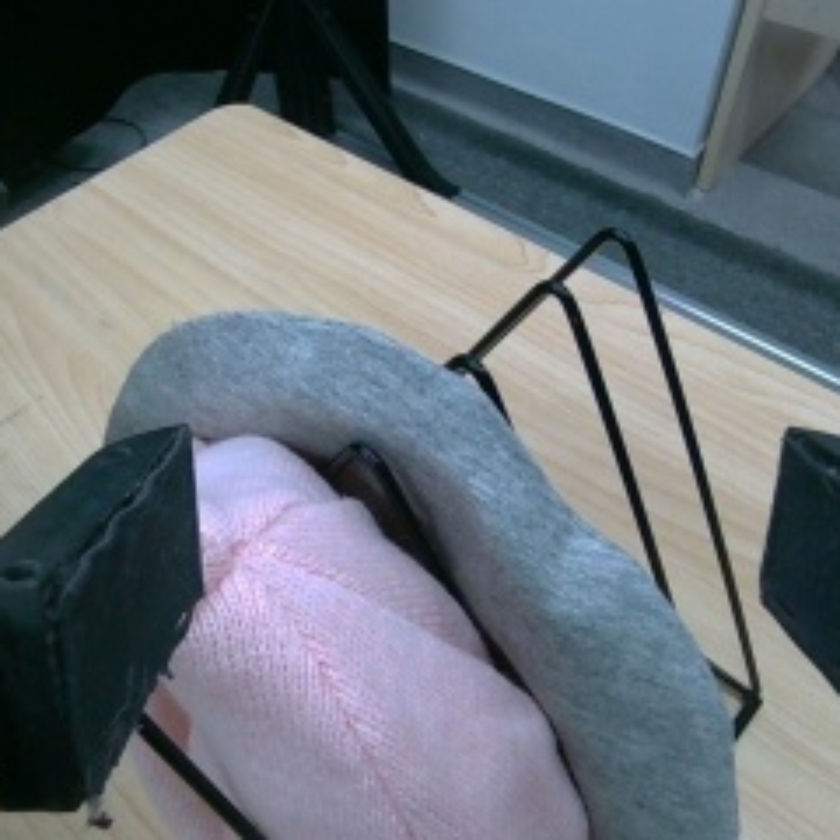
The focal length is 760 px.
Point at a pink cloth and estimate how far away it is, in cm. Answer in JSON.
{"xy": [341, 708], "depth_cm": 11.4}
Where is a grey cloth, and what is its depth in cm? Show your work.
Position in the image: (309, 383)
Edges: (185, 326), (732, 773)
Span in pixels = √((732 − 185)² + (773 − 326)²) = 706 px
Actual span ≈ 15.9 cm
Distance = focal length × actual span / span in pixels = 760 × 15.9 / 706 = 17.1 cm
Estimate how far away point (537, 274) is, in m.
0.445
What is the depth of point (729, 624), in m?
0.311
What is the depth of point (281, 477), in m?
0.146
